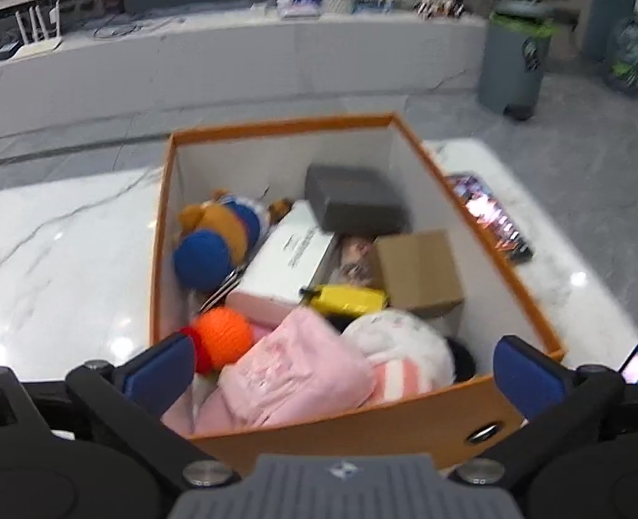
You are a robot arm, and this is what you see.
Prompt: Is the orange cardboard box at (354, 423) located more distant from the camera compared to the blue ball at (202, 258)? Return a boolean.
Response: false

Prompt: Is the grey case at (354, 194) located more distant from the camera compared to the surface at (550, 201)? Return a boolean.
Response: false

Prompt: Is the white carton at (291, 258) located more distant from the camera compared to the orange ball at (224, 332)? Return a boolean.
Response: true

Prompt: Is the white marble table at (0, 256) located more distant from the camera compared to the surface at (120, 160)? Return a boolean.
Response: false

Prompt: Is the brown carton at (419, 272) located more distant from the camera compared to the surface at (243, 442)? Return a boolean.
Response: true

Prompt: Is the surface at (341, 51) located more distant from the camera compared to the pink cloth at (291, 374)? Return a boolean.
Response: true

